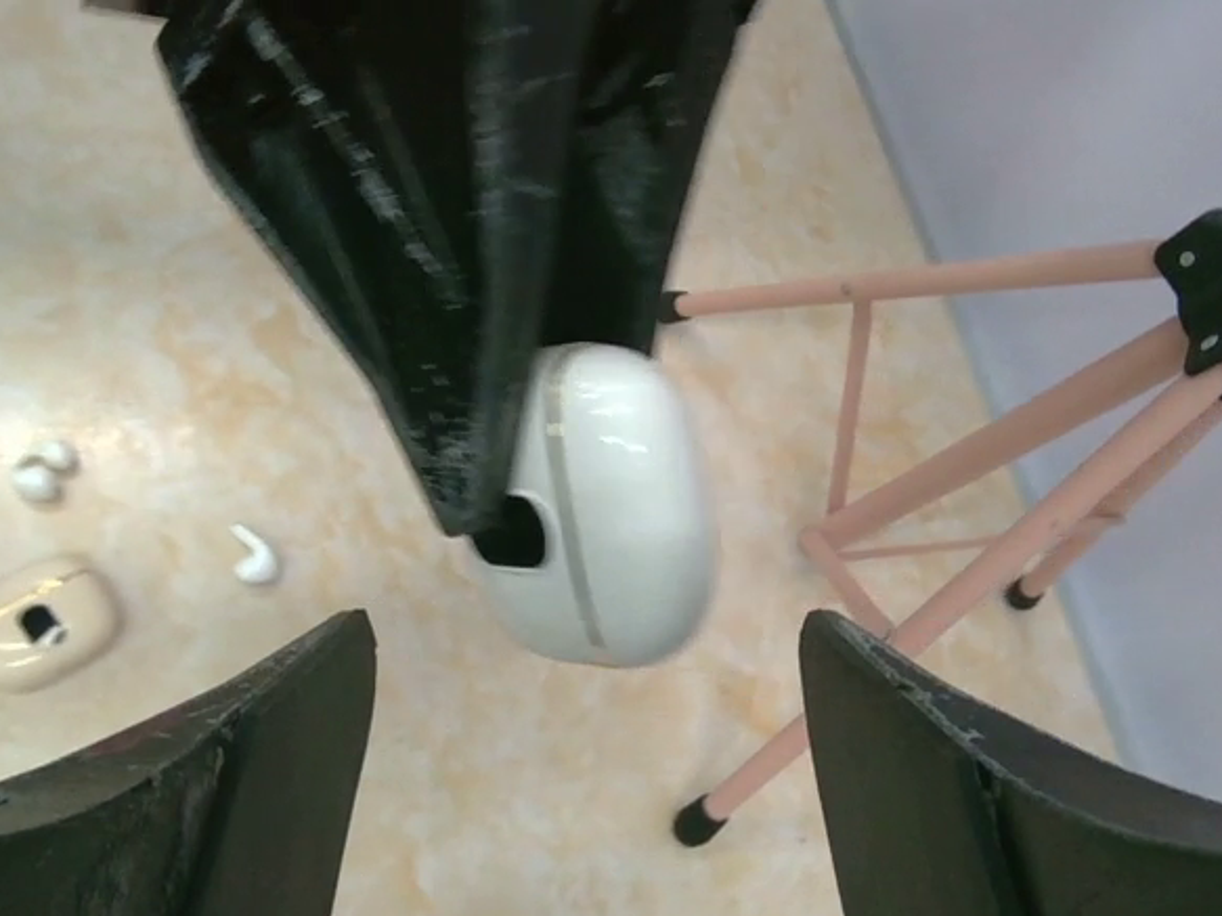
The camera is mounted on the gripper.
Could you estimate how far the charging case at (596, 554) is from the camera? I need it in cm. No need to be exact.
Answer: 14 cm
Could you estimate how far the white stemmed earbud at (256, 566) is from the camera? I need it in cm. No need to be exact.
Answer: 41 cm
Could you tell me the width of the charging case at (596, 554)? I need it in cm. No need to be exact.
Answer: 3 cm
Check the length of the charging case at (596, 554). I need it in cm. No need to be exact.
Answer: 5 cm
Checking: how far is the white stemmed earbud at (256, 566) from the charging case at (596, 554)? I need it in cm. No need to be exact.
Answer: 32 cm
